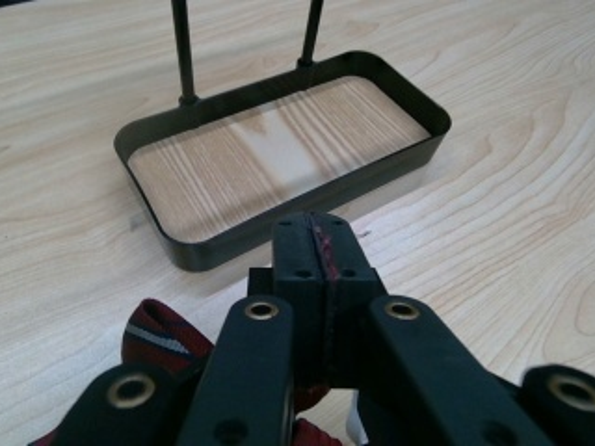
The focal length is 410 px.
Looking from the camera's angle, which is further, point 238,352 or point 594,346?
point 594,346

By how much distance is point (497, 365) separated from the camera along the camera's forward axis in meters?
0.210

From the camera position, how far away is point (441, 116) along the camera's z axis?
0.275 metres

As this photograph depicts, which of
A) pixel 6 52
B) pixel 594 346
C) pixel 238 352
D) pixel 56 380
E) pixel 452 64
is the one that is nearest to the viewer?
pixel 238 352

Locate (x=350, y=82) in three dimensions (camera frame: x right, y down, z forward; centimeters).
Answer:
(4.0, -10.8, 31.3)

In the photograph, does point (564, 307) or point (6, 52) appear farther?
point (6, 52)

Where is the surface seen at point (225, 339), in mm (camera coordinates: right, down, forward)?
(-12, 19, 64)

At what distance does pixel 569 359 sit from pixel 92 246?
0.261m

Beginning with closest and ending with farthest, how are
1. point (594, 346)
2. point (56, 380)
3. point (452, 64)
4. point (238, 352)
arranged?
point (238, 352)
point (56, 380)
point (594, 346)
point (452, 64)

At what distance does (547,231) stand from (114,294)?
261mm

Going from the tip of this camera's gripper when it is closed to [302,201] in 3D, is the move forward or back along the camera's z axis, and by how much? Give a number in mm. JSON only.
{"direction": "forward", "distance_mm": 107}

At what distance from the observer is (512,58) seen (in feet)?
1.228

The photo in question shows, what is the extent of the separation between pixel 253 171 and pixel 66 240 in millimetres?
116

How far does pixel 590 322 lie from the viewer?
23.0 centimetres

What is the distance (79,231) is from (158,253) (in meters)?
0.049

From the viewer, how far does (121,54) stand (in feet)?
1.039

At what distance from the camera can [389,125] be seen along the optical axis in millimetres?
291

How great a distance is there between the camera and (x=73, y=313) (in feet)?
0.644

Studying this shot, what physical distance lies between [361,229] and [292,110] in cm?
10.2

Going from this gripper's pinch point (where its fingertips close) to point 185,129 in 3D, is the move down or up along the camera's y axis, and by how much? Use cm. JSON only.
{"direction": "up", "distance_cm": 6.9}

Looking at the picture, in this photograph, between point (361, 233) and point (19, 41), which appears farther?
point (19, 41)

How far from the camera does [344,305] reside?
3.21 inches

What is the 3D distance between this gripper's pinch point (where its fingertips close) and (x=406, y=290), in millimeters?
131

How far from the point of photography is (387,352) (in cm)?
6.6

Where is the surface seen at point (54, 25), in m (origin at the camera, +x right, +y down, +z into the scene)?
(-0.209, -0.171, 0.330)

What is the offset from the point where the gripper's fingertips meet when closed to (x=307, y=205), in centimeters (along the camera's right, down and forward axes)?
(0.4, -1.8, 11.5)

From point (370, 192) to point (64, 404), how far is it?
204mm
